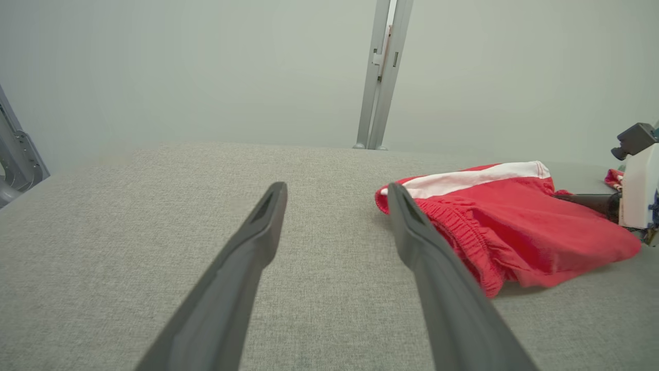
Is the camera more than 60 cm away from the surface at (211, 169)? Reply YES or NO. NO
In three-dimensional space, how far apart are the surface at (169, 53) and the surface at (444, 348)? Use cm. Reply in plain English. The actual distance between the surface at (169, 53) and the surface at (444, 348) is close to 78.2 cm.
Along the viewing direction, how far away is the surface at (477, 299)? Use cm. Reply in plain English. The distance between the lens and the surface at (477, 299) is 6.1 cm.
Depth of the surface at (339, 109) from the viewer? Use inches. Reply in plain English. Looking through the camera, the surface at (339, 109) is about 27.9 in away.
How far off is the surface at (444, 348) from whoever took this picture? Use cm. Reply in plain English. Relative to the camera, the surface at (444, 348) sits at a depth of 6.1 cm.
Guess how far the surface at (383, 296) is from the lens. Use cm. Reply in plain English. Seen from the camera, the surface at (383, 296) lies at a depth of 20.4 cm.
